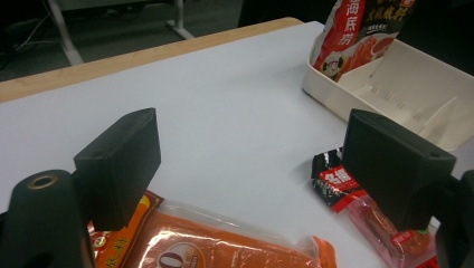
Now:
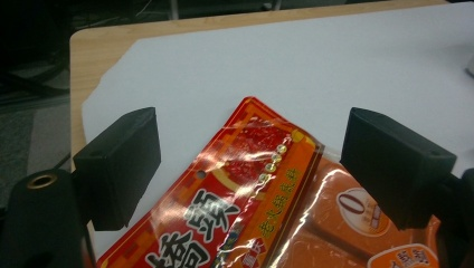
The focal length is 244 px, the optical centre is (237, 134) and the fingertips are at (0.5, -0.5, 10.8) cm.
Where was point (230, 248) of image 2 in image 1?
out of view
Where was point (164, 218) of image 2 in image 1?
out of view
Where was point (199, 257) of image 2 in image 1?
out of view
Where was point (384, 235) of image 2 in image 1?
out of view
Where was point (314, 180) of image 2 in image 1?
[139, 245]
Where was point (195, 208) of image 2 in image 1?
out of view
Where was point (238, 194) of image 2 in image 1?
out of view
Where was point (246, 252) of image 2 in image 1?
out of view
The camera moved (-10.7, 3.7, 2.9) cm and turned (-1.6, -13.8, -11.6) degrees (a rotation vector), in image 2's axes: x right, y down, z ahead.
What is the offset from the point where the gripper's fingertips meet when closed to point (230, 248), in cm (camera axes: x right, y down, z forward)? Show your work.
Same point in image 1: out of view, so can't triangulate
Depth by eye ≈ 15.6 cm
Right of the camera = (x - centre x) * depth / focal length = (230 - 237) * 15.6 / 244 = -0.4 cm
Down from the camera = (y - centre y) * depth / focal length = (248 - 134) * 15.6 / 244 = 7.3 cm
From the fingertips = (right, down, depth) - fingertips = (-0.4, 7.3, 15.6) - (0.5, -0.5, 10.8) = (-0.9, 7.8, 4.8) cm
Would the fingertips close on that exact spot? no
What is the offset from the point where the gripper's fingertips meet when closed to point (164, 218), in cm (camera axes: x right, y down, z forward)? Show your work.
Same point in image 1: out of view, so can't triangulate
Depth by eye ≈ 16.4 cm
Right of the camera = (x - centre x) * depth / focal length = (164 - 237) * 16.4 / 244 = -4.9 cm
Down from the camera = (y - centre y) * depth / focal length = (218 - 134) * 16.4 / 244 = 5.6 cm
From the fingertips = (right, down, depth) - fingertips = (-4.9, 5.6, 16.4) - (0.5, -0.5, 10.8) = (-5.4, 6.1, 5.6) cm
Would the fingertips close on that exact spot? no
